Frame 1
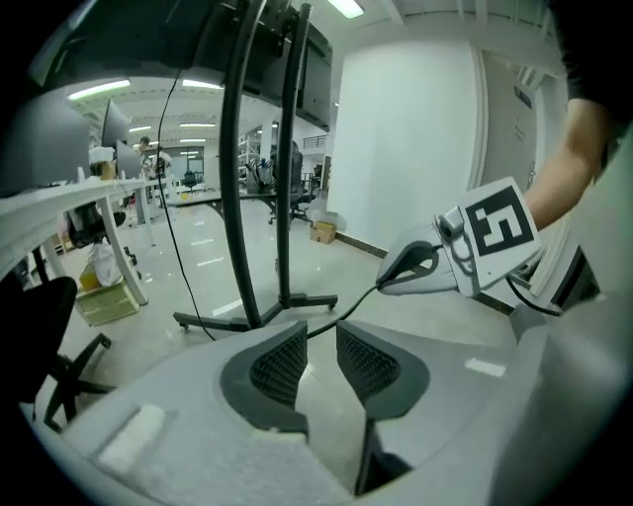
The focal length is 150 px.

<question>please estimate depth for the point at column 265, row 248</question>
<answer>I'd say 56.5 inches.</answer>
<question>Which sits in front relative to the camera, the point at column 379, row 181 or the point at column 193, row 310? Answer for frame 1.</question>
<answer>The point at column 193, row 310.</answer>
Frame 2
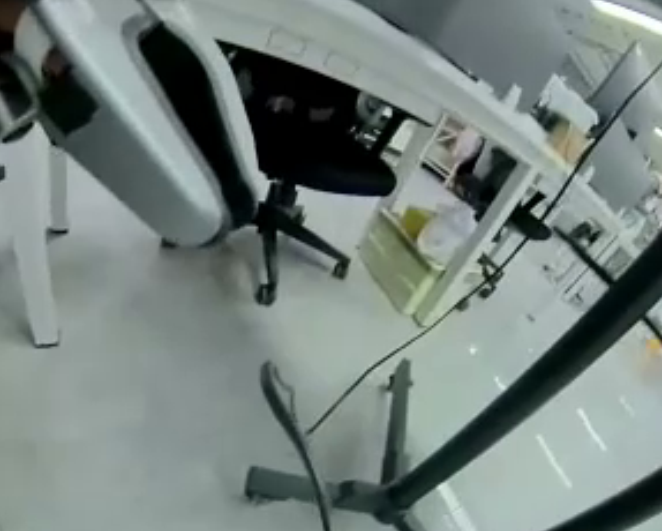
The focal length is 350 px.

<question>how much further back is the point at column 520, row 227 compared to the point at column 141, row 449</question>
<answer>Roughly 44.3 inches farther from the camera.</answer>
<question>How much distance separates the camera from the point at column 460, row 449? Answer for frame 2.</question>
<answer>Roughly 16.9 inches from the viewpoint.</answer>
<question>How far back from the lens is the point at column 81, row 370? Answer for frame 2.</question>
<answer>Roughly 23.6 inches from the viewpoint.</answer>
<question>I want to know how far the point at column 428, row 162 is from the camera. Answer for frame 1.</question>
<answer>About 38.1 inches.</answer>
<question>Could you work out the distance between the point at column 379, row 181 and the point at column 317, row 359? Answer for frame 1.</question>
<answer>Looks like 58.2 inches.</answer>
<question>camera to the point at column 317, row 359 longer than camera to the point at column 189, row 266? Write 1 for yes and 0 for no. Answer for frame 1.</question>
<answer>0</answer>
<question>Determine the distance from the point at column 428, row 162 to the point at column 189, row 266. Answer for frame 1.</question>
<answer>It's about 85.4 inches.</answer>
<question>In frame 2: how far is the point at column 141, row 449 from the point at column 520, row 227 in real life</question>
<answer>About 70.1 inches, straight-line.</answer>
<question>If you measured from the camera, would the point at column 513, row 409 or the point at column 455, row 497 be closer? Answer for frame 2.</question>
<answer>Going with the point at column 513, row 409.</answer>
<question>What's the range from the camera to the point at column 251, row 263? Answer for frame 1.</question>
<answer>I'd say 46.4 inches.</answer>
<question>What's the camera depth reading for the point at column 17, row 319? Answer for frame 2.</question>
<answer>About 24.7 inches.</answer>
